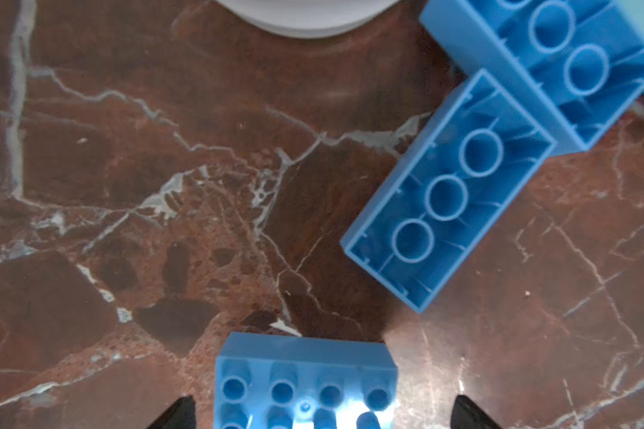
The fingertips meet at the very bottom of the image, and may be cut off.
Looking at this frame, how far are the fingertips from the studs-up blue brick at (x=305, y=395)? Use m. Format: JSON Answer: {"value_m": 0.009}
